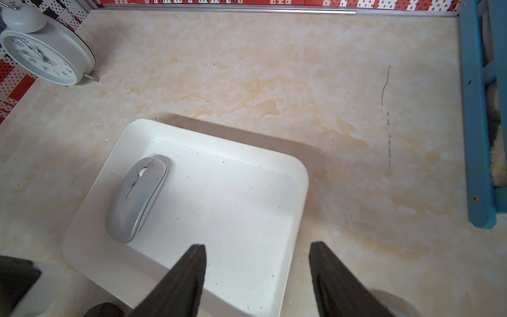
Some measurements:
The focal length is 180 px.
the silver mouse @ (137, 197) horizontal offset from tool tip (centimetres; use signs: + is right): -15.8
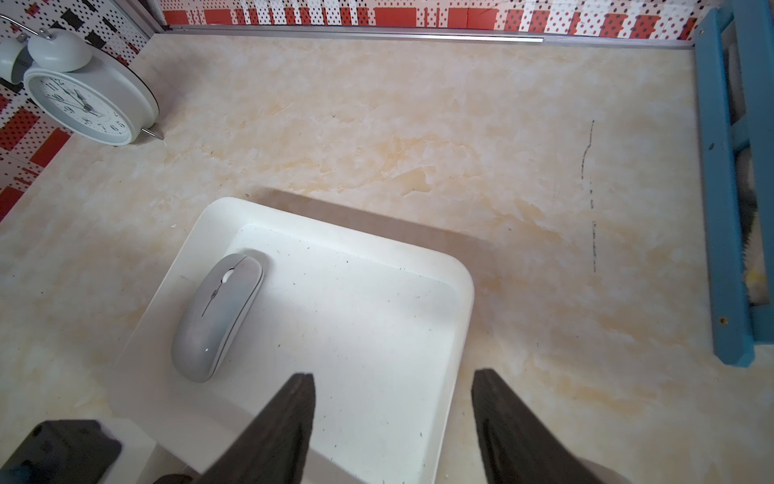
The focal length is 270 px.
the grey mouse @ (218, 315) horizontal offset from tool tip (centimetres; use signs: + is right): -15.4
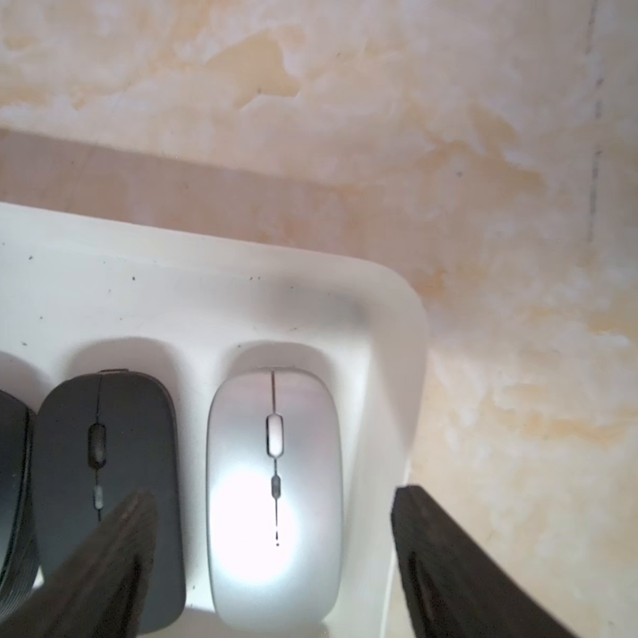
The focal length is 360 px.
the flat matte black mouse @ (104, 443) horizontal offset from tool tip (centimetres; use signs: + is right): -6.6
